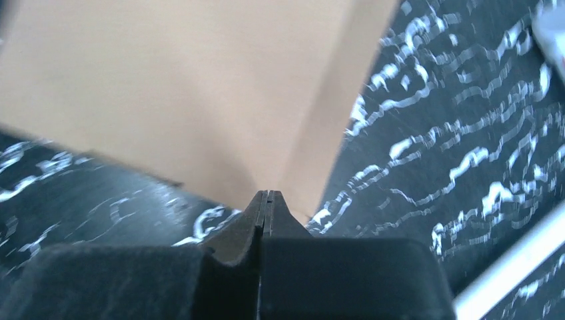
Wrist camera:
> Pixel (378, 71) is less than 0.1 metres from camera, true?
Nope
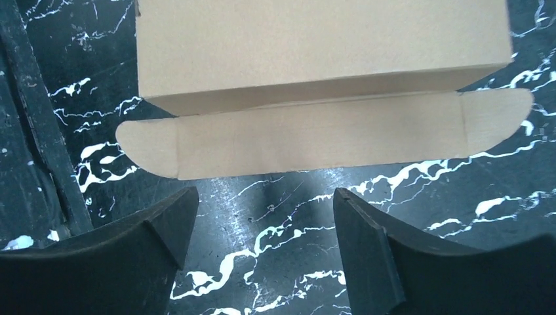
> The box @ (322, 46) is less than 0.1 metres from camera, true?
Nope
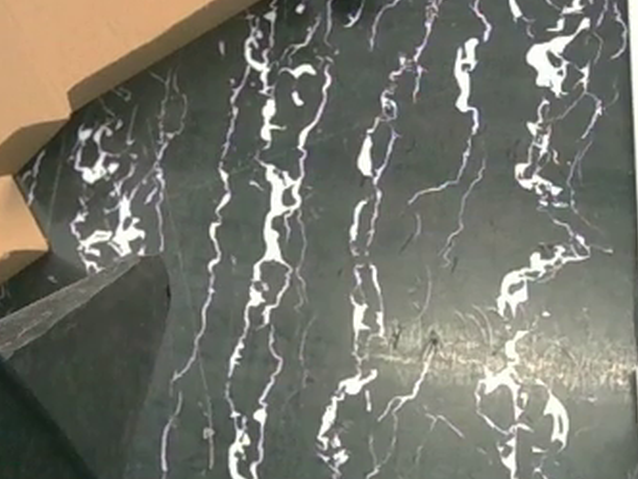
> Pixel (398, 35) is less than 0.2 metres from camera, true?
Nope
